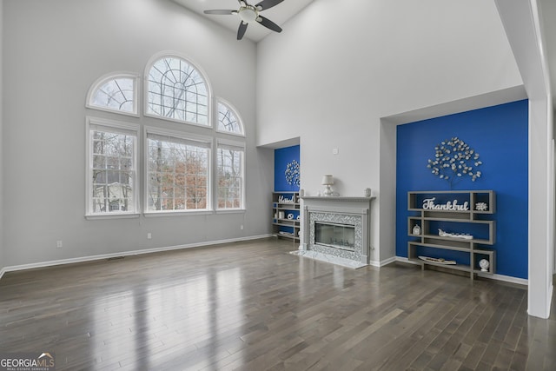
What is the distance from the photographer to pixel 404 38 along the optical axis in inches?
182

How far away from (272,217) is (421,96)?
5.06 metres

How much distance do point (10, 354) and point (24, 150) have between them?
12.1 feet

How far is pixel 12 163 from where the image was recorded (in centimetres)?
444

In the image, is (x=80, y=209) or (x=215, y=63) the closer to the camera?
(x=80, y=209)

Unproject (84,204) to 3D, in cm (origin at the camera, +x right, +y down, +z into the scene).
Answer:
(-360, 36, 510)

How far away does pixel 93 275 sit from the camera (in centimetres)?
423

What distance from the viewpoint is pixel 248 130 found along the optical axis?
299 inches

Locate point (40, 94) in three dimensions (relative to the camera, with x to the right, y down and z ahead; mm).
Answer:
(-4080, -1566, 4703)

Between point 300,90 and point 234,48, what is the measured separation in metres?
2.41

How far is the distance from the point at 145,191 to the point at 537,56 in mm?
6175

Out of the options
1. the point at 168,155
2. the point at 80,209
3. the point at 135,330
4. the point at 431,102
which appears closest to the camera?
the point at 135,330

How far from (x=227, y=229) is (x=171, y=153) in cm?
234

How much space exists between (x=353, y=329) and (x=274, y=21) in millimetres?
7065

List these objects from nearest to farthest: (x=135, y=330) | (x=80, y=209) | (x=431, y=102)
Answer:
(x=135, y=330) → (x=431, y=102) → (x=80, y=209)

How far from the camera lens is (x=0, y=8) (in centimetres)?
425

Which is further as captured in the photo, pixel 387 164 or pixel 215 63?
pixel 215 63

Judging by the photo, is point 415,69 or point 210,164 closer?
point 415,69

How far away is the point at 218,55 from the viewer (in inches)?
277

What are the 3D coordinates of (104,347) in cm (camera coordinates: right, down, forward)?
(-143, 134, 226)

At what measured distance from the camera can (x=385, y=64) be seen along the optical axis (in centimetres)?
487

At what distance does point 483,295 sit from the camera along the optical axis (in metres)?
3.46

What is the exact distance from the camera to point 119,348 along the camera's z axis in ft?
7.37
